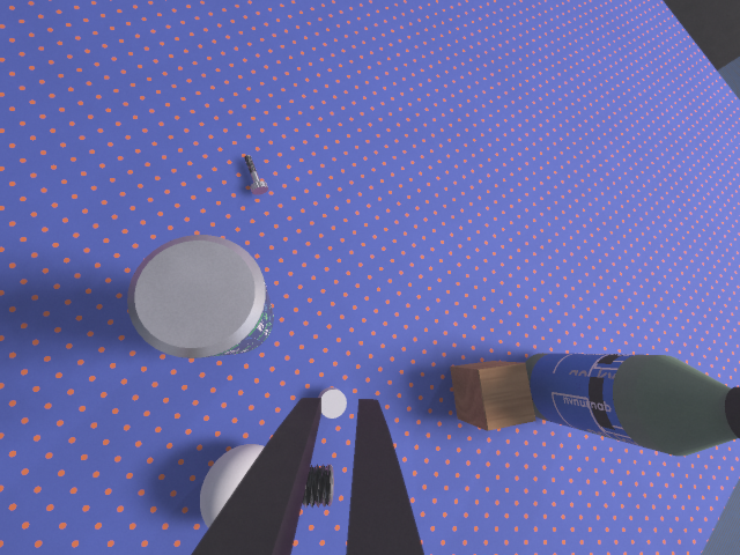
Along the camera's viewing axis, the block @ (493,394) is 0.25 metres out.
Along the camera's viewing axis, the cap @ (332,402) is 0.25 metres out.
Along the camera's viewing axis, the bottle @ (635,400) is 0.21 metres out.
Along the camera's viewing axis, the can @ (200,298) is 0.13 metres out.
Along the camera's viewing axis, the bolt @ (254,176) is 0.28 metres out.
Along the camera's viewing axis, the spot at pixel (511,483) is 0.29 metres out.
